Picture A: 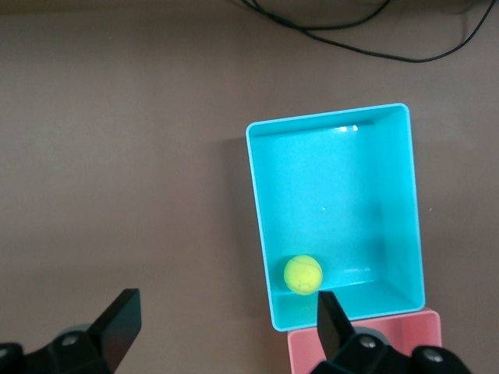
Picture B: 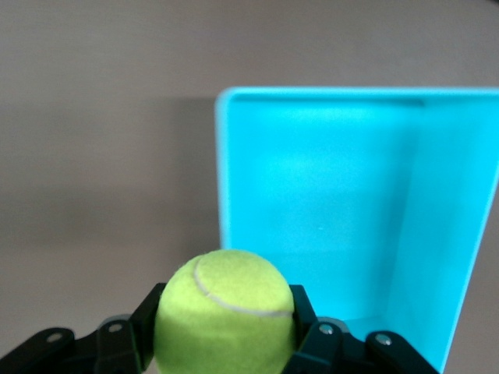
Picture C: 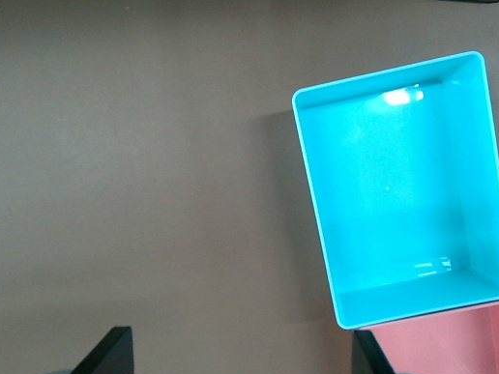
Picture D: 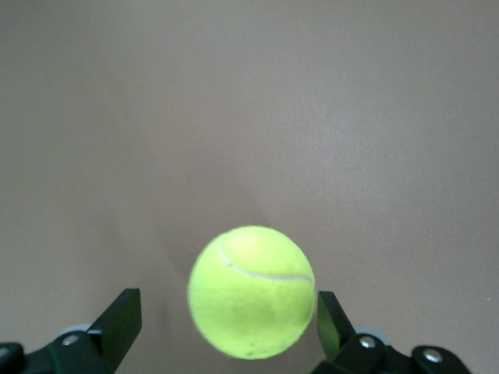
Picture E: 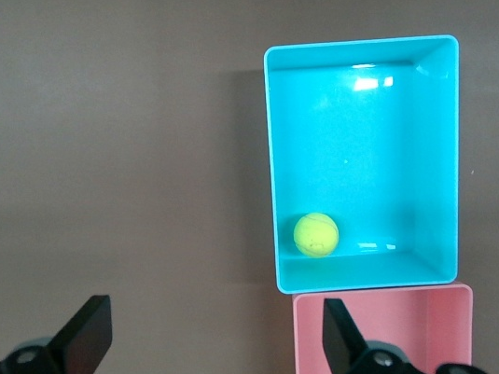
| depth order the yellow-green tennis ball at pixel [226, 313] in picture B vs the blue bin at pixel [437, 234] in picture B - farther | blue bin |
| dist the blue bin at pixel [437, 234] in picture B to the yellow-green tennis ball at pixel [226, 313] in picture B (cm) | 33 |
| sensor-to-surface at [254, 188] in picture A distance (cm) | 44 |
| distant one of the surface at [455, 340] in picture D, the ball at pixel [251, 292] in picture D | surface at [455, 340] in picture D |
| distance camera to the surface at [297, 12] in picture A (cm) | 52 |
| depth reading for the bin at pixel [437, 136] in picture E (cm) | 49 |
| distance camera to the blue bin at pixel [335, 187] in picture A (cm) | 55 |
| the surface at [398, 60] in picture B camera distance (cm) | 34 |
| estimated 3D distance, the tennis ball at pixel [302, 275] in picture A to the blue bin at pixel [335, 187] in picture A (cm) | 17 |
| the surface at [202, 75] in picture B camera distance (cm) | 31 |
